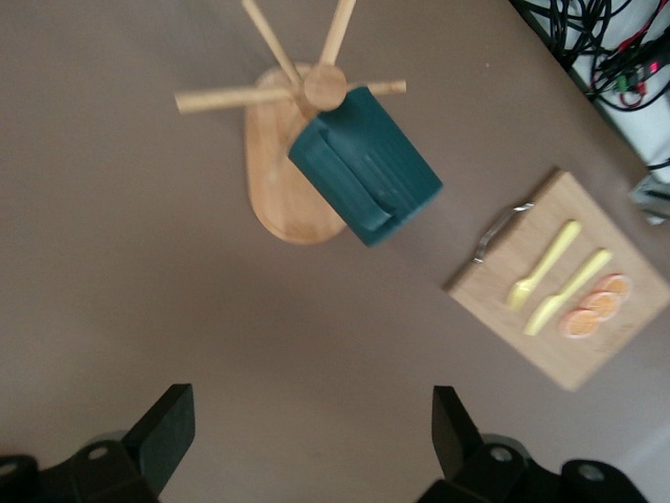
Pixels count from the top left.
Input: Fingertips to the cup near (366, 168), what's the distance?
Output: It measures 16.6 cm.
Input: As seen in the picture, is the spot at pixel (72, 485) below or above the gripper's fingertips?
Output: In the picture, the spot at pixel (72, 485) is below the gripper's fingertips.
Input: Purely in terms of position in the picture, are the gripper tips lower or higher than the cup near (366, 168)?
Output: In the picture, the gripper tips appear lower than the cup near (366, 168).
